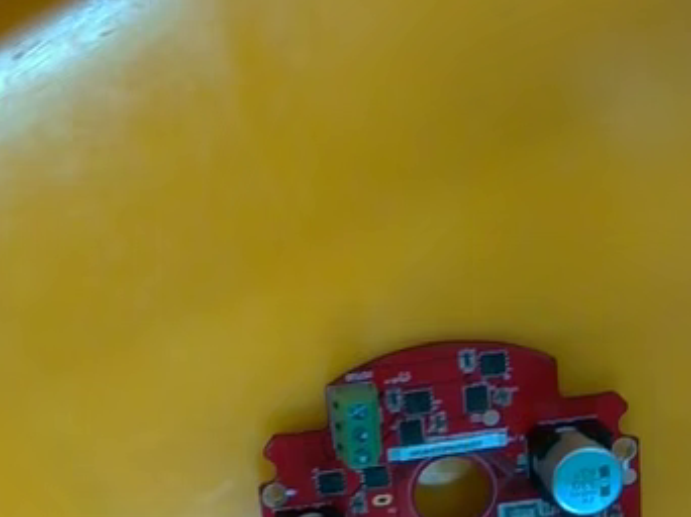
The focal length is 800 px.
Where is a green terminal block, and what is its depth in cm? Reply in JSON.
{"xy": [356, 421], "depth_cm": 18.2}
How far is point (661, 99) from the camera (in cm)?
16.5
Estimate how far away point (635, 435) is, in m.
0.194
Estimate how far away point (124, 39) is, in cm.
15.8
